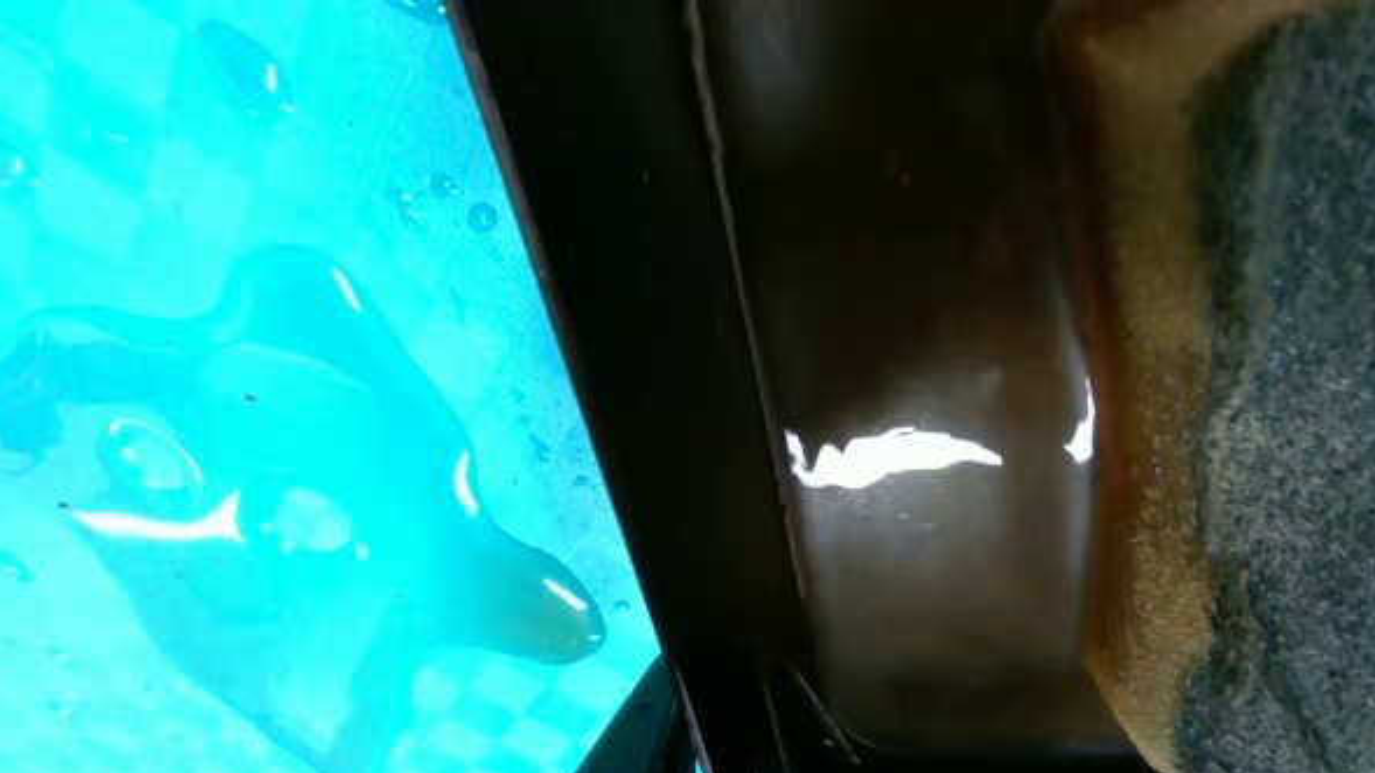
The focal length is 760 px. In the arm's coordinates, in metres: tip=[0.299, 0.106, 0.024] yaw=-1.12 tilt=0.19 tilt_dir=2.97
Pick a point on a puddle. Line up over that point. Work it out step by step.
Puddle: pixel (257, 468)
Spot straight below the gripper: (717, 694)
Offset right in the image ≈ -0.079 m
Offset up in the image ≈ 0.006 m
Image right, in the arm's axes = (cos(yaw), sin(yaw)) = (cos(-1.12), sin(-1.12)) = (0.436, -0.900)
Image up, in the arm's axes = (-sin(yaw), cos(yaw)) = (0.900, 0.436)
Move = offset right × image right + offset up × image up = -0.079 × (0.436, -0.900) + 0.006 × (0.900, 0.436) = (-0.029, 0.074) m
Target = tip + move = (0.299, 0.106) + (-0.029, 0.074) = (0.270, 0.180) m
Length of the move = √((-0.029)² + 0.074²) = 0.079 m
Lined up before the move (within 0.02 m)? 0.079 ≥ 0.02, so no
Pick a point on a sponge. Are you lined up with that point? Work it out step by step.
Sponge: pixel (1287, 351)
Spot straight below the gripper: (717, 694)
Offset right in the image ≈ 0.062 m
Offset up in the image ≈ 0.041 m
Image right, in the arm's axes = (cos(yaw), sin(yaw)) = (cos(-1.12), sin(-1.12)) = (0.436, -0.900)
Image up, in the arm's axes = (-sin(yaw), cos(yaw)) = (0.900, 0.436)
Move = offset right × image right + offset up × image up = 0.062 × (0.436, -0.900) + 0.041 × (0.900, 0.436) = (0.064, -0.038) m
Target = tip + move = (0.299, 0.106) + (0.064, -0.038) = (0.363, 0.068) m
Length of the move = √(0.064² + (-0.038)²) = 0.074 m
Lined up (within 0.02 m)? 0.074 ≥ 0.02, so no
